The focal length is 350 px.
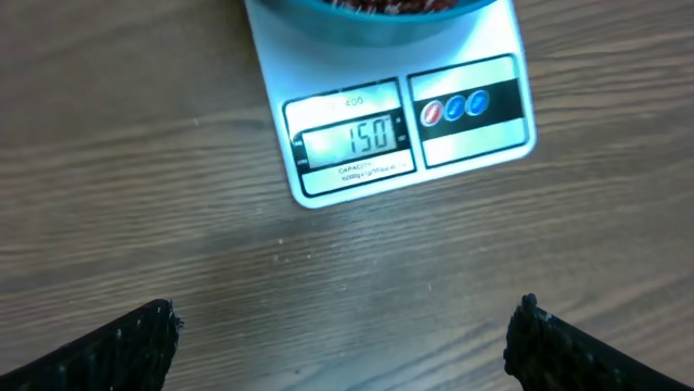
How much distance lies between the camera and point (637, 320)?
23.5cm

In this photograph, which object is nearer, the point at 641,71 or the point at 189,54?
the point at 189,54

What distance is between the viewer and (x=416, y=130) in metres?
0.207

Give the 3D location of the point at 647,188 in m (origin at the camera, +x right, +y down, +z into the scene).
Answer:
(0.204, -0.005, 0.238)

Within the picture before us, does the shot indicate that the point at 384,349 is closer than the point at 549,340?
No

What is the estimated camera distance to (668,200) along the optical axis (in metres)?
0.239

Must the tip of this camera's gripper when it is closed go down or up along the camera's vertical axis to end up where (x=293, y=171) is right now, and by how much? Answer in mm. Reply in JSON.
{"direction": "up", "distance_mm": 48}

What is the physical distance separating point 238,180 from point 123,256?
0.265 ft

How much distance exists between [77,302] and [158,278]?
0.048 m

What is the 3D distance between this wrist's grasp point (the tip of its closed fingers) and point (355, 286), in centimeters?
12.6

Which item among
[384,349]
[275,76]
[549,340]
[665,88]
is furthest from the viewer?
[665,88]

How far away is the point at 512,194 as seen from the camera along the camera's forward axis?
229 millimetres

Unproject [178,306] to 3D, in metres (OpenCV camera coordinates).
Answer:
(-0.102, 0.066, 0.209)

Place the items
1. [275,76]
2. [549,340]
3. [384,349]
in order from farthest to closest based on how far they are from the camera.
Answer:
[384,349]
[275,76]
[549,340]

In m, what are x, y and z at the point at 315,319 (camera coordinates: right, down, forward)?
(-0.020, 0.076, 0.216)

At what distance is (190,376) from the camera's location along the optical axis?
0.209 meters

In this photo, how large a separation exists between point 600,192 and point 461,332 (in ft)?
0.434

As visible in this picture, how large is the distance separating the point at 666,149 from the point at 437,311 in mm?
194

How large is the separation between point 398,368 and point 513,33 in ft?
0.710

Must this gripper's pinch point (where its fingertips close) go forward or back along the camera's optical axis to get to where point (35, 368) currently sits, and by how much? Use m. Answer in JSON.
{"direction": "back", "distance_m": 0.037}

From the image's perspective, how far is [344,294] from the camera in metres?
0.218

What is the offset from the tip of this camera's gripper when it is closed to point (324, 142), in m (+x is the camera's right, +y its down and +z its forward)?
(-0.012, -0.064, 0.107)

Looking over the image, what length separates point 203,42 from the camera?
214mm

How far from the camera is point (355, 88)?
0.201 m

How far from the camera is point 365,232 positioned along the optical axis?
22.0 cm

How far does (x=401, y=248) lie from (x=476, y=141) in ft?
0.260
